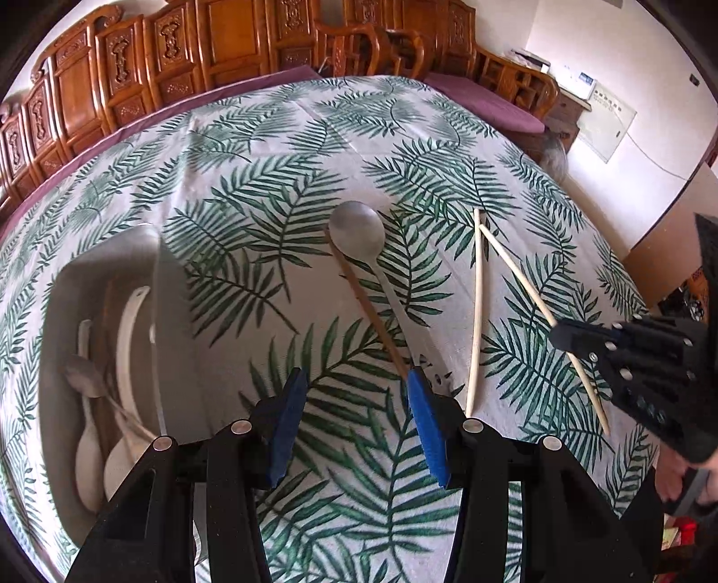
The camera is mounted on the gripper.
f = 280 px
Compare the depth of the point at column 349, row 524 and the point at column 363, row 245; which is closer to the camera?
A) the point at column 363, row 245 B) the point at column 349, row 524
B
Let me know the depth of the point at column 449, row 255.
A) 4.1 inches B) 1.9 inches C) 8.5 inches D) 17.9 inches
C
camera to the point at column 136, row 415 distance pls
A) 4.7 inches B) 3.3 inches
A
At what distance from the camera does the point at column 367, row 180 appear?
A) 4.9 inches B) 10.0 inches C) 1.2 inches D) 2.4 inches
B
